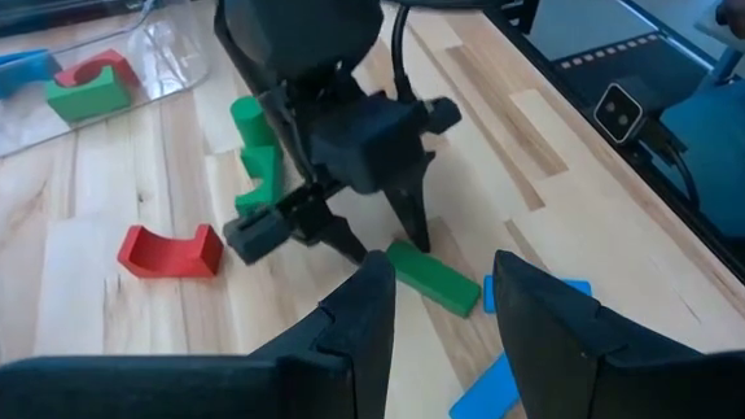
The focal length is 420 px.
> Suppose the image is mirrored top-to-bottom; is the blue block at (x=487, y=400) then positioned lower in it than the green block at (x=424, y=274)?
no
> Which way would a fan aimed from the green block at (x=424, y=274) at the red arch block at (x=160, y=257) push the air, right or left as seen by the camera?
left
> To widen the gap between the blue block at (x=487, y=400) and the red arch block at (x=160, y=257) by moving only the blue block at (x=487, y=400), should it be shoved right or left in the image?
right
